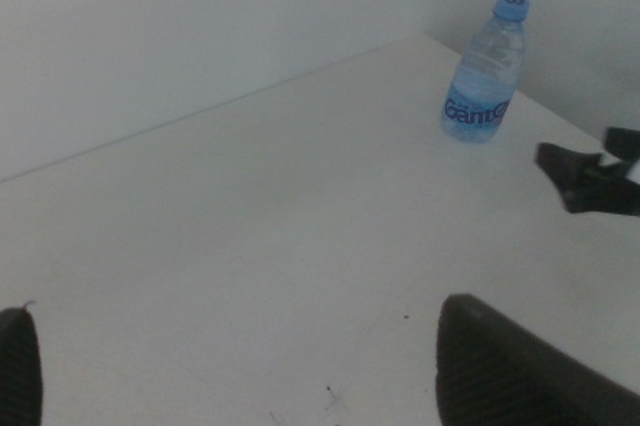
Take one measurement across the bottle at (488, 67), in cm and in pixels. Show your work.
True size ≈ 6.1 cm
Edges: (461, 56), (516, 79)
Size in the image = √((516 − 461)² + (79 − 56)²) = 60 px
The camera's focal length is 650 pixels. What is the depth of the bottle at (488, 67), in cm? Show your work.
Distance from the camera = focal length × true size / size in the image = 650 × 6.1 / 60 = 66.1 cm
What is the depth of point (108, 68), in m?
0.662
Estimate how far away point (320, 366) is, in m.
0.528
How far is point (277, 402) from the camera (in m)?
0.504
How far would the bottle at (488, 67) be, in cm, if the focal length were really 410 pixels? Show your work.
Distance from the camera = focal length × true size / size in the image = 410 × 6.1 / 60 = 41.7 cm
